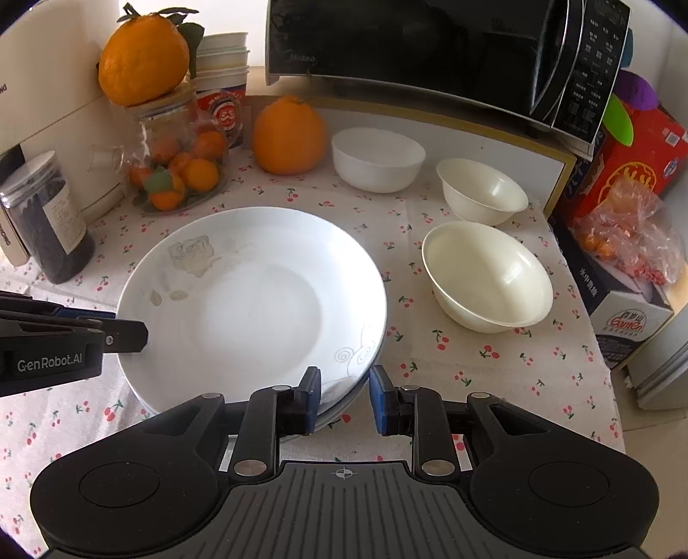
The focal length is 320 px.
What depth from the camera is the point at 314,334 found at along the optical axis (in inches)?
7.05

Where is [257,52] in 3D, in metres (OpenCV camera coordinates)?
(-0.118, -0.330, 0.330)

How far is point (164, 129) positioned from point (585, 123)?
1.651 feet

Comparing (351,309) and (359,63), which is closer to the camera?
(351,309)

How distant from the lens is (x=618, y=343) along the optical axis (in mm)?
495

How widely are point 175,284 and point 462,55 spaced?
37.8cm

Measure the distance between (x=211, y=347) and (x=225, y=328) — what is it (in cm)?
1.5

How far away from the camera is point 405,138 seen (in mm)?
364

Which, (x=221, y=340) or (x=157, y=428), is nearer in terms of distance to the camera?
(x=157, y=428)

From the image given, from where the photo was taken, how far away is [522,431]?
0.070 metres

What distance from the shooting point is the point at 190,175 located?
0.295m

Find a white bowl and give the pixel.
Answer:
[379,159]

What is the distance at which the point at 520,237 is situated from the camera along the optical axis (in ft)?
1.089

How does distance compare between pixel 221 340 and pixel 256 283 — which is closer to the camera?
pixel 221 340

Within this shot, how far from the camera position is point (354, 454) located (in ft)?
0.567

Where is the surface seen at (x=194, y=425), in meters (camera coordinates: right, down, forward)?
(-0.037, 0.031, 0.068)

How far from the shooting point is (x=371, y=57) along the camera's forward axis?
0.957 feet

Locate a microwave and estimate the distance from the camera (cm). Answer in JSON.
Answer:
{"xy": [430, 52], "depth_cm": 27.8}

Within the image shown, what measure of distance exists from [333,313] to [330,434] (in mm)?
73
